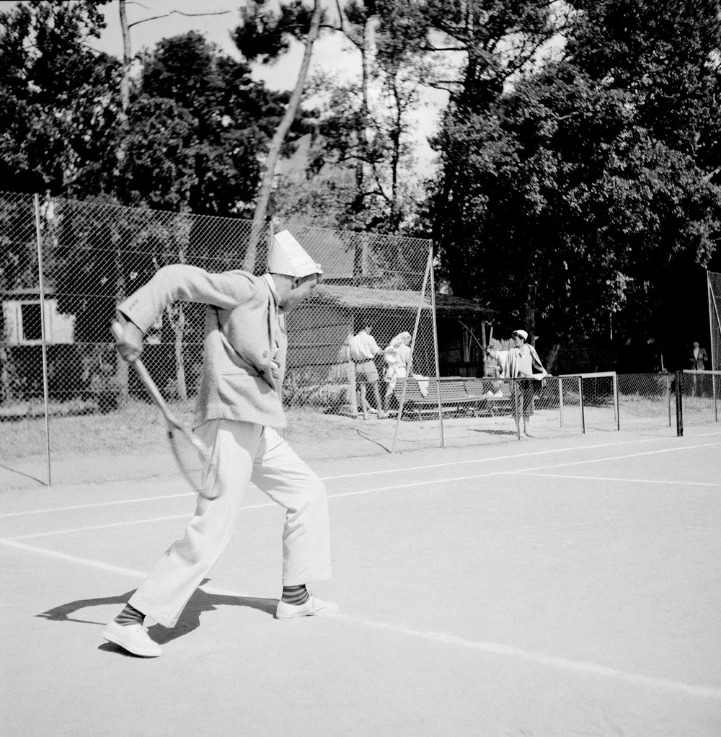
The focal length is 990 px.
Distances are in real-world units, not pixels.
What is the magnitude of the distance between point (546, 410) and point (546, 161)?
7.73 metres

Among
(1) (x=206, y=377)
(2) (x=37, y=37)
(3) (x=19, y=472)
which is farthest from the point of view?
(2) (x=37, y=37)

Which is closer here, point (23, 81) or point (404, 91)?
point (23, 81)

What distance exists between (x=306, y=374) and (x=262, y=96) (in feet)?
40.6

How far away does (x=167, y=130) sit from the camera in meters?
24.3

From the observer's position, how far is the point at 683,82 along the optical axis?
2558 cm

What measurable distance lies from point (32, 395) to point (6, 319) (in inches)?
119

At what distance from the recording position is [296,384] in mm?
18234

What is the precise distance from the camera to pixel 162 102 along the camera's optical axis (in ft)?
80.3

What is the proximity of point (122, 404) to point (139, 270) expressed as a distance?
7.23ft

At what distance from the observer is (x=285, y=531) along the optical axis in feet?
16.4

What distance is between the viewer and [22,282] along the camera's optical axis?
53.2ft

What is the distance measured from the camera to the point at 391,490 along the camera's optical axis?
10.6 m

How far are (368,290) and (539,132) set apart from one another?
7.60 m

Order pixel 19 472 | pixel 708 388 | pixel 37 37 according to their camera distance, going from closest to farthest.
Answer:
1. pixel 19 472
2. pixel 708 388
3. pixel 37 37

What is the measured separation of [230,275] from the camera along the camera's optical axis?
15.0 feet

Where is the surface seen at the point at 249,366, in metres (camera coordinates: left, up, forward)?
(0.53, 0.01, 4.69)

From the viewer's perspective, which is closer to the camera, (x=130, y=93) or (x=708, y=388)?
(x=708, y=388)

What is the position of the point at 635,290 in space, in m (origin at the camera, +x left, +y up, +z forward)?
(-8.70, 2.47, 31.17)

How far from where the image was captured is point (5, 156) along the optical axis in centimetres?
2319

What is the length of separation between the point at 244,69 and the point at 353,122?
12.6 feet

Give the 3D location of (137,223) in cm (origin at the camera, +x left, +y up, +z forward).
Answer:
(312, 202, 1378)

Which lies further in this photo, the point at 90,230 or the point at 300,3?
the point at 300,3
